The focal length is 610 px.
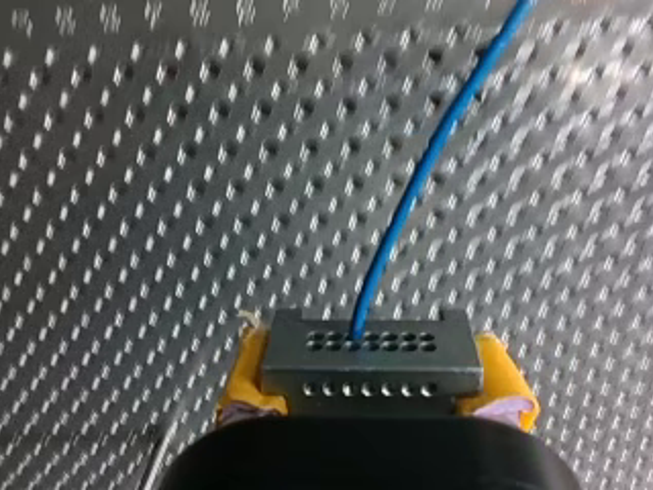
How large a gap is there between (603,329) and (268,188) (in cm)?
19.9

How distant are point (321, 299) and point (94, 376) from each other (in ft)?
0.51

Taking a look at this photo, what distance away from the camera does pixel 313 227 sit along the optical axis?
31.8 centimetres

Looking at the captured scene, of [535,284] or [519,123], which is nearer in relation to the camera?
[519,123]

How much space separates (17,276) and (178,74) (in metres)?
0.16

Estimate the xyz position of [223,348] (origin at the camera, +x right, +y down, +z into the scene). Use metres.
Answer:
(-0.061, 0.061, 0.367)

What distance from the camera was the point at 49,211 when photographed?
329 mm

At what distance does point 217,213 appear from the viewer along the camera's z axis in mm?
320

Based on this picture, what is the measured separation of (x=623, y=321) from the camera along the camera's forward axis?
12.98 inches

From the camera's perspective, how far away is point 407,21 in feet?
0.86

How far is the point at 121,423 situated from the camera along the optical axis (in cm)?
40.8

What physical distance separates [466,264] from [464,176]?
51mm

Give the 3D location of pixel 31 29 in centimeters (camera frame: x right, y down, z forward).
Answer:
(-12.9, -9.4, 28.1)

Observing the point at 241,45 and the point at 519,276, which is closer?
the point at 241,45

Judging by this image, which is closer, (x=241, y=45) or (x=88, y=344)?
(x=241, y=45)

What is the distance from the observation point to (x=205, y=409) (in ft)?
1.29

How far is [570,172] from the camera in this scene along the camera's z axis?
28.9cm
